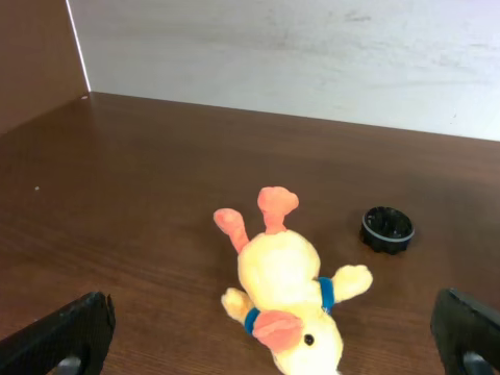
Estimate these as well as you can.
which direction should the gripper slide sideways so it gets farther from the small round black cap seen at x=385, y=233? -> Left.
For a robot that picked up the yellow plush duck seen at x=281, y=310, which way would it carry it to reach the small round black cap seen at x=385, y=233, left or right in the frame? -> Right.
Does moving the yellow plush duck seen at x=281, y=310 to where the small round black cap seen at x=385, y=233 is mean moving it farther from the camera or closer to the camera? -> Farther.
On the screen, to get to the small round black cap seen at x=385, y=233, which vertical direction does the yellow plush duck seen at x=281, y=310 need to take? -> Up.
